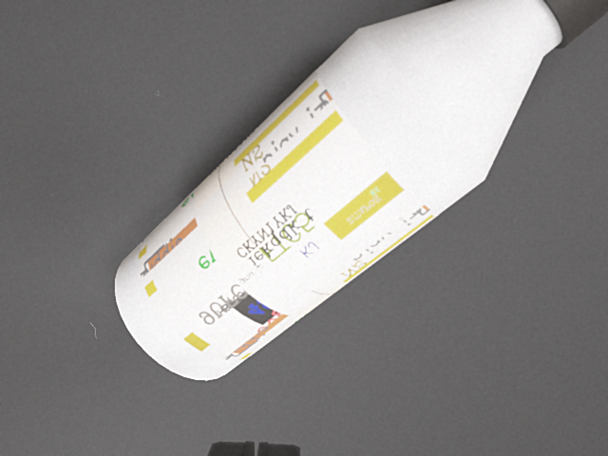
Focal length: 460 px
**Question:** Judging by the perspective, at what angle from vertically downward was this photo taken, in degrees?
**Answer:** 23

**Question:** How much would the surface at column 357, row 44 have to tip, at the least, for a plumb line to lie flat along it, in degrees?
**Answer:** 25

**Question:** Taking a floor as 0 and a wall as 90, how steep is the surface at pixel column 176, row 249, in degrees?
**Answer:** 42

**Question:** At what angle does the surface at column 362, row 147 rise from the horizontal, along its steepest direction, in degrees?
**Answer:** 12

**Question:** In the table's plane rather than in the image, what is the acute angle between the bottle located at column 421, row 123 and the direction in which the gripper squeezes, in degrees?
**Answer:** 45

